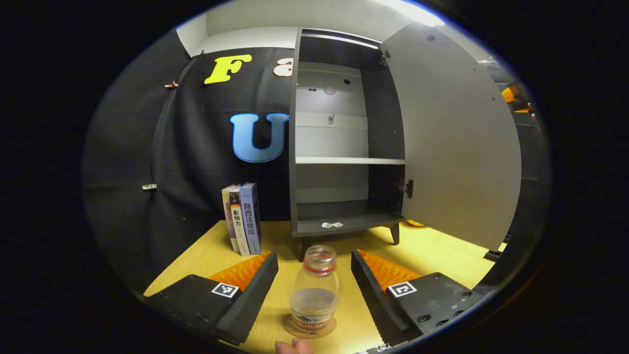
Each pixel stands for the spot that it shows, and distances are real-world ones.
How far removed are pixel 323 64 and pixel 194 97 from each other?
0.774 meters

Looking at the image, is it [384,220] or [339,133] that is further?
[339,133]

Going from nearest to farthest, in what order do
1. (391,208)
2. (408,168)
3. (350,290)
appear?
(350,290)
(408,168)
(391,208)

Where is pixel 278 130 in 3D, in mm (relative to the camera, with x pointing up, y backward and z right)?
(282, -746, -175)

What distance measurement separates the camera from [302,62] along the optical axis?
60.1 centimetres

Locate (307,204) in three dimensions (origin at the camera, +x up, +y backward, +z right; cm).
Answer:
(-11.4, -63.1, -2.5)

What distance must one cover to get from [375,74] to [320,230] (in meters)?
0.749

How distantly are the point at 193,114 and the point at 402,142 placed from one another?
1.030 meters

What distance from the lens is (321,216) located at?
1.636 ft

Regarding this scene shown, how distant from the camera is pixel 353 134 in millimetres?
658

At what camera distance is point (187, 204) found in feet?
2.175

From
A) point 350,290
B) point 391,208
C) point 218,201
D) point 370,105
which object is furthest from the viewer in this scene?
point 218,201

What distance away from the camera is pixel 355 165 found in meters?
0.660

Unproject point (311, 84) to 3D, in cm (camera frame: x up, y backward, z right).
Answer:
(50.7, -61.5, -1.0)

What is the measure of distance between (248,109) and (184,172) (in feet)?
1.740

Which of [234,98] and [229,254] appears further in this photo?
[234,98]

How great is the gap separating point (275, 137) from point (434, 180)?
70.2 cm

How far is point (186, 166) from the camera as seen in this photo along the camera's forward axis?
0.648m

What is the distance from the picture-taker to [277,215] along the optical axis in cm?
77.8

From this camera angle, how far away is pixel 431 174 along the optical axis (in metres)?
0.323

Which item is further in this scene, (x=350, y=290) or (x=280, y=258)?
(x=280, y=258)

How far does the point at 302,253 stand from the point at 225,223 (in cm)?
46.1

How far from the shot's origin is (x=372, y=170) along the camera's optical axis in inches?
24.96
